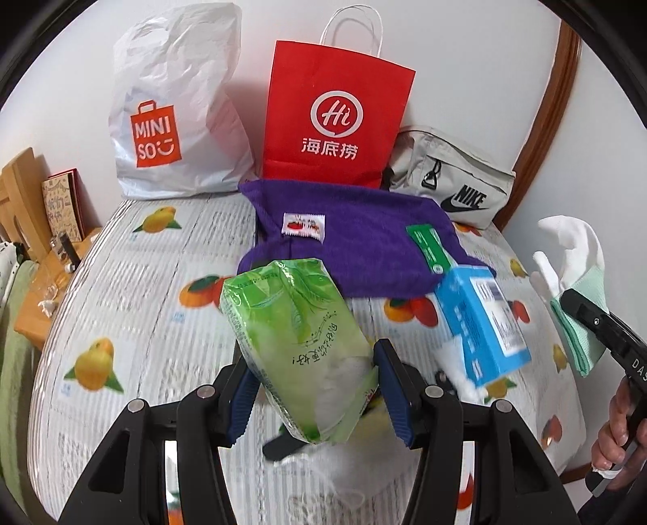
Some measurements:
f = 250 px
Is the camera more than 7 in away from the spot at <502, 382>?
Yes
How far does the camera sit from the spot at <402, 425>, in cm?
7.0
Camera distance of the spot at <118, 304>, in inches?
8.9
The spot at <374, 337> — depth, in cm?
27.4
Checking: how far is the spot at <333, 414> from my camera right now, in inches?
3.6
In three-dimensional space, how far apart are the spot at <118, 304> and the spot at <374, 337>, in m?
0.309
